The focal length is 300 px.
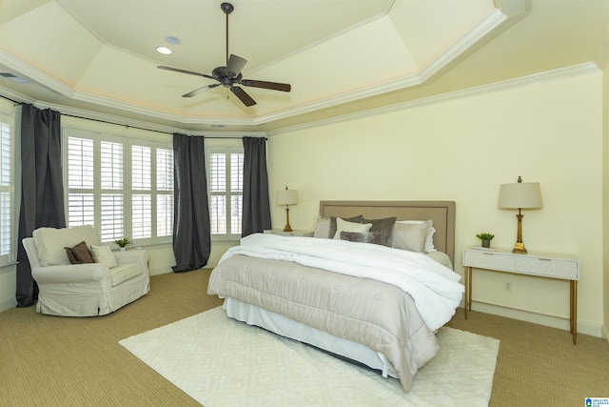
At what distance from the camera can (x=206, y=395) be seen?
213cm

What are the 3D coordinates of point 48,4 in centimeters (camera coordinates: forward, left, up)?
(293, 250, 194)

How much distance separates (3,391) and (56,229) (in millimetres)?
2294

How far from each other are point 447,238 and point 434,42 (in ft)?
7.60

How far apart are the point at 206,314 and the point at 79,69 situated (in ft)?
11.5

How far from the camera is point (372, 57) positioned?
375 cm

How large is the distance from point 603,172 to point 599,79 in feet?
3.15

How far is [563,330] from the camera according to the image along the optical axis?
3.19 m

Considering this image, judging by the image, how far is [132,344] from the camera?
9.32 feet

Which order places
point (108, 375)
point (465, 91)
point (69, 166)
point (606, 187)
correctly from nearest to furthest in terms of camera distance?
1. point (108, 375)
2. point (606, 187)
3. point (465, 91)
4. point (69, 166)

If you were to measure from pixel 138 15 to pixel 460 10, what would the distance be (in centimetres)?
318

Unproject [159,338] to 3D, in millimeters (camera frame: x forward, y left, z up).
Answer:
(2963, 1428, -1329)

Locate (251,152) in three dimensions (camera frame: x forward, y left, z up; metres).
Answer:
(5.98, 1.05, 1.02)

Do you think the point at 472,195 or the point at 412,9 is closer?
the point at 412,9

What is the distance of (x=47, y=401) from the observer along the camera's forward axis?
206 centimetres

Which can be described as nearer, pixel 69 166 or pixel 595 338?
pixel 595 338

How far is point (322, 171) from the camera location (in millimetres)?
5402

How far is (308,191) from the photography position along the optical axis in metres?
5.60

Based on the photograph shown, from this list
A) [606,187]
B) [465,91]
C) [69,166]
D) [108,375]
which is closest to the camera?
[108,375]

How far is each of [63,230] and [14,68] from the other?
76.0 inches

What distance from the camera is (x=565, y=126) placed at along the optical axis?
3230mm

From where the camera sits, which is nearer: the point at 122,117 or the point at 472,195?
the point at 472,195

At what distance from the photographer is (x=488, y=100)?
3.68m
